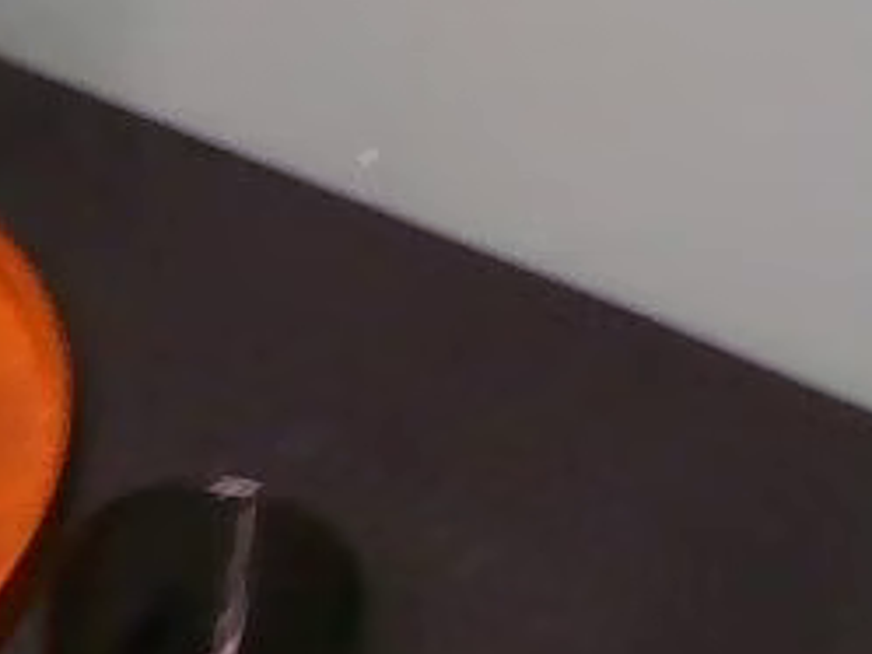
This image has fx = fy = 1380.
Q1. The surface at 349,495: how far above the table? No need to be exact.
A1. 0 cm

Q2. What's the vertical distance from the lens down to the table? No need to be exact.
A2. 26 cm

